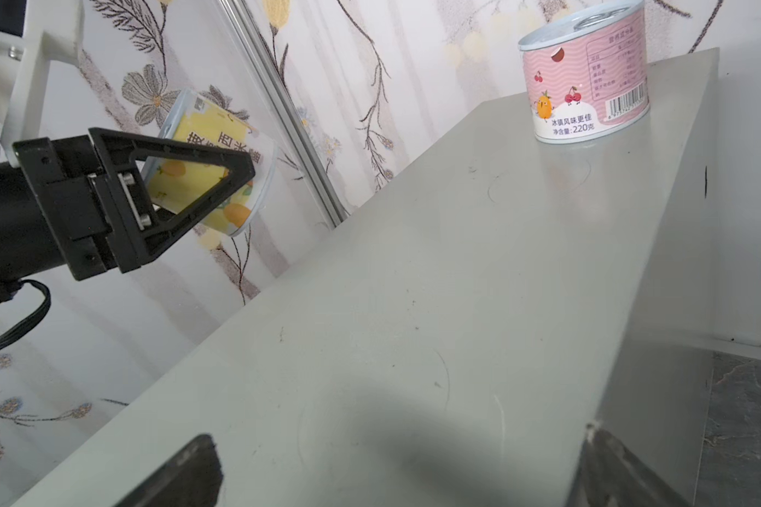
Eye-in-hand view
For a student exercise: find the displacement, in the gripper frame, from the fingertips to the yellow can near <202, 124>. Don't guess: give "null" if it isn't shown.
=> 0.117 m to the left; 0.047 m up; 0.171 m forward
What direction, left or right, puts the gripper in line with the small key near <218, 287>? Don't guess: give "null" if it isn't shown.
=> null
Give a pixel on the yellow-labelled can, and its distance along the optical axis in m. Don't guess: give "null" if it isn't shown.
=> <232, 214>, 0.250 m
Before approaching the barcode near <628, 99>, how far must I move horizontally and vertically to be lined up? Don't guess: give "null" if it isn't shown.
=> 0.147 m to the right; 0.059 m up
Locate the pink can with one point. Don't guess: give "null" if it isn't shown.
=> <585, 71>
